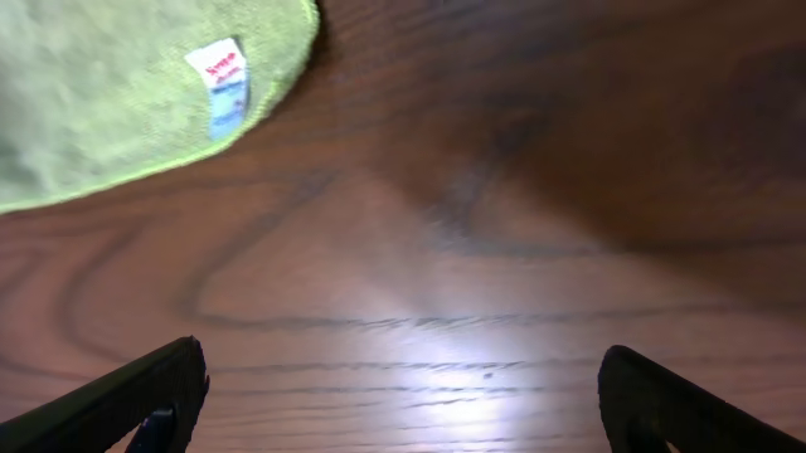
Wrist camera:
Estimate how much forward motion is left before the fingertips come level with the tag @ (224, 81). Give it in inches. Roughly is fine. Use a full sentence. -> For the fingertips to be even with the tag @ (224, 81), the arm must advance 4 in.
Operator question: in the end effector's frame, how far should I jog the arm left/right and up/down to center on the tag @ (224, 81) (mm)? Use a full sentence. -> The gripper should go 74 mm to the left and 55 mm up.
